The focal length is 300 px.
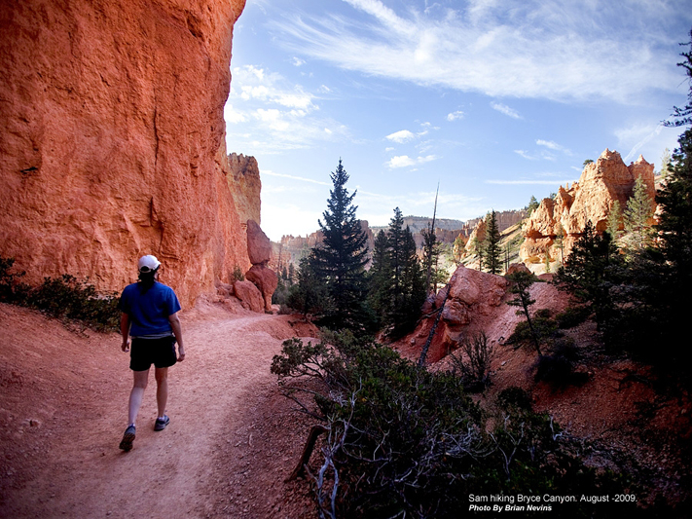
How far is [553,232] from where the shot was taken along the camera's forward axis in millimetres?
53219

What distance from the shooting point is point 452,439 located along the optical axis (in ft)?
9.39

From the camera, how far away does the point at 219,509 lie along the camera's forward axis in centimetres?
289

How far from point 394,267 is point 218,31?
20332mm

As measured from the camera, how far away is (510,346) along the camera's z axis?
35.0ft

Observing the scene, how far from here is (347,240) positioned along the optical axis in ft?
71.7

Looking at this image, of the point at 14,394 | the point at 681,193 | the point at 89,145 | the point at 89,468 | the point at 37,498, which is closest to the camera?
the point at 37,498

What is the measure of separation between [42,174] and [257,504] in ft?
34.3

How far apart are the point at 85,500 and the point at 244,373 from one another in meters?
4.04

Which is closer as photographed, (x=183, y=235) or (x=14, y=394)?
(x=14, y=394)

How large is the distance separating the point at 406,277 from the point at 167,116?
60.6 ft

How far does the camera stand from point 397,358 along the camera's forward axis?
5.89 m

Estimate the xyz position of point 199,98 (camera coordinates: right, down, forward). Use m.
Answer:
(-6.35, -6.99, 13.32)

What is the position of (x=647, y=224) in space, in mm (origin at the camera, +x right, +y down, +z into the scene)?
(37390, -4300, 35241)

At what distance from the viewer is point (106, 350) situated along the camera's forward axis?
6.92 m

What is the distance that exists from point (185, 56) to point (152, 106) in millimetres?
2830

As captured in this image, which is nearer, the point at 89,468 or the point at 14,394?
the point at 89,468

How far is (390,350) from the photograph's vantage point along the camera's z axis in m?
6.08

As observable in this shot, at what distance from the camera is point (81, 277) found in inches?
363

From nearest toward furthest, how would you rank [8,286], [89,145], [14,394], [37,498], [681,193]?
[37,498] < [14,394] < [8,286] < [89,145] < [681,193]

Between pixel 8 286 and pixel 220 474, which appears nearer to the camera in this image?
pixel 220 474

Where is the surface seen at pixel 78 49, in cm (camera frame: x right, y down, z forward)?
(-813, -641, 950)

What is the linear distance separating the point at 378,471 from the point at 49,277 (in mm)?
10263
